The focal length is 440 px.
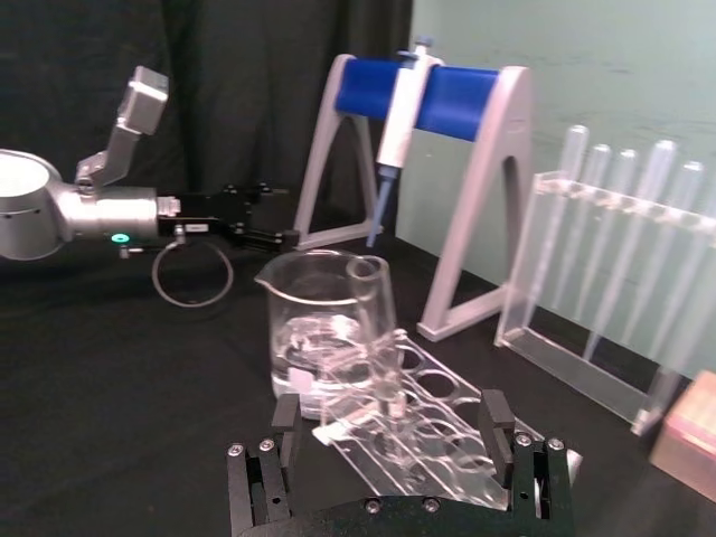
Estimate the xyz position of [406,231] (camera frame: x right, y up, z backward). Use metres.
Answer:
(0.128, 0.099, -1.137)

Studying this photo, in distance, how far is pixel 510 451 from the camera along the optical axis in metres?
0.141

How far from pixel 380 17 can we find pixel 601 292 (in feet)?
2.236

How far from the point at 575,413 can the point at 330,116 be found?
18.64 inches

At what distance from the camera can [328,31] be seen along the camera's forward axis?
34.60 inches

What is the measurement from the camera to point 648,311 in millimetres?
713

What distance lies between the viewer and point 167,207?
45.6 centimetres

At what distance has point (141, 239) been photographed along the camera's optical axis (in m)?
0.454

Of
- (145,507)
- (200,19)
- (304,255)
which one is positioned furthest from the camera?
(200,19)

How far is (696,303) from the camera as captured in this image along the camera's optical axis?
33.5 cm

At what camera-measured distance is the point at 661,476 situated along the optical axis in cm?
33.6

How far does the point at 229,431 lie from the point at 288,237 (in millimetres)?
215

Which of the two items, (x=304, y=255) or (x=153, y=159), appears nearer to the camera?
(x=304, y=255)

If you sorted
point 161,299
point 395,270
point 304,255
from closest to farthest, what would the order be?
point 304,255 → point 161,299 → point 395,270

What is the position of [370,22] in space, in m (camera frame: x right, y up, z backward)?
(0.028, 0.500, -0.887)

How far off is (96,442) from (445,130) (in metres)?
0.422

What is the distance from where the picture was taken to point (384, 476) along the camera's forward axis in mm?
311

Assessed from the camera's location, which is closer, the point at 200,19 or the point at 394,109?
the point at 394,109

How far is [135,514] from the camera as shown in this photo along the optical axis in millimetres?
285

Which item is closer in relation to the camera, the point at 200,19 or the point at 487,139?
the point at 487,139

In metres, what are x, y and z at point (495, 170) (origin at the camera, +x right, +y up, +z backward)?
(0.133, 0.095, -0.424)

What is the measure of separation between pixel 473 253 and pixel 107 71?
77.8 cm

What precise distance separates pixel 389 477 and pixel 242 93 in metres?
0.785
